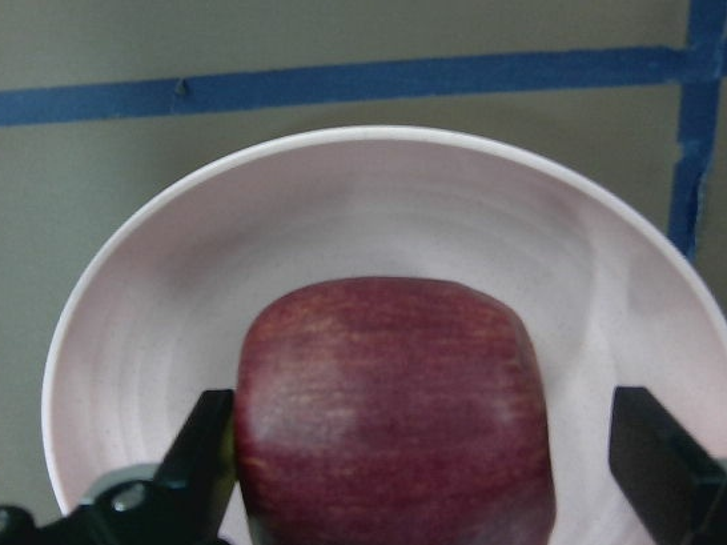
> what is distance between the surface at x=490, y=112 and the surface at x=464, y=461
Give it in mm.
Around 92 millimeters
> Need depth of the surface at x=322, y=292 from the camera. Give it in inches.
Around 5.6 inches
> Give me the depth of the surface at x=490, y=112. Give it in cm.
Around 16.4 centimeters
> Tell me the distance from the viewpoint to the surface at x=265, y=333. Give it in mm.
Around 138 millimeters
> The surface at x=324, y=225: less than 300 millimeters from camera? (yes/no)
Yes
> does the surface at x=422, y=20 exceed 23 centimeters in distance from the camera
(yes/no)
No
